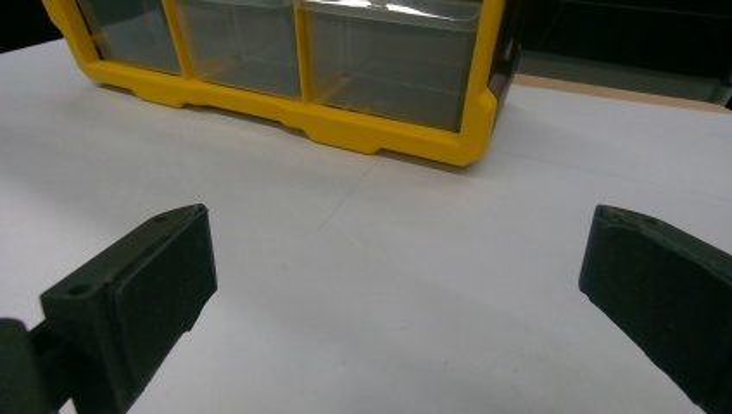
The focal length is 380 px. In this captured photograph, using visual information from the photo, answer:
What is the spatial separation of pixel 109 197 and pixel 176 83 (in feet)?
0.433

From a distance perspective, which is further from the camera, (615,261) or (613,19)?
(613,19)

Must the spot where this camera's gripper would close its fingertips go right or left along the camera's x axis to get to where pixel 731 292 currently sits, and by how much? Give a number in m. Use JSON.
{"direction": "right", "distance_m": 0.051}

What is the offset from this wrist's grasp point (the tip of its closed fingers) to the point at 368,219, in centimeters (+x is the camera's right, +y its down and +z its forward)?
(-0.7, 0.1, 10.7)

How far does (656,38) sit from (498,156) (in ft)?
4.511

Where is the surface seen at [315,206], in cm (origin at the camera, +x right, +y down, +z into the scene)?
(-3.1, 0.0, 23.0)

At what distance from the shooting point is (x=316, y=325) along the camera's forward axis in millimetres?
165

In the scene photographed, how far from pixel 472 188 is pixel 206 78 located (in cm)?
23.7

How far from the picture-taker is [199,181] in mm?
248

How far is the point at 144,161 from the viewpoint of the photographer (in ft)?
0.878

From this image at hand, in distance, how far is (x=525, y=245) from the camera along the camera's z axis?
0.667 ft

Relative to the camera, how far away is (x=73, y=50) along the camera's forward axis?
358 mm

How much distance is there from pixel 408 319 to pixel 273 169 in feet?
0.478

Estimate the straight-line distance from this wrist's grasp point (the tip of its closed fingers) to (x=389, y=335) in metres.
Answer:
0.069

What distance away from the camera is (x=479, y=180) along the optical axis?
9.87 inches

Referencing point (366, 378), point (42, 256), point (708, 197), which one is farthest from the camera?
point (708, 197)

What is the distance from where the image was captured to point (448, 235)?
8.26 inches

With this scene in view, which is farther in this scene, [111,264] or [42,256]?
[42,256]

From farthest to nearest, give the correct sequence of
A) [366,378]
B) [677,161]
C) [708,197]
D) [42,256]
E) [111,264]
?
[677,161] → [708,197] → [42,256] → [366,378] → [111,264]

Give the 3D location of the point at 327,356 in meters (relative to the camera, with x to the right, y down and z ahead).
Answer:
(-0.016, 0.061, 0.153)

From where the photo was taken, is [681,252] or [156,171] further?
[156,171]

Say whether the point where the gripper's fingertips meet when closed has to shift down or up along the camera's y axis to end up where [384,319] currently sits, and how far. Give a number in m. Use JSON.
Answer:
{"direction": "down", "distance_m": 0.044}

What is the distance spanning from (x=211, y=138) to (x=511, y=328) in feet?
0.820

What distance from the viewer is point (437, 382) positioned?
0.145 m

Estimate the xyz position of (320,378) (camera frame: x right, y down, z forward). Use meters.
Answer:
(-0.018, 0.067, 0.146)

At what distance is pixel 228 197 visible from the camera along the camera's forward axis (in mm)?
236

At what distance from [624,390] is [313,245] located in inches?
5.88
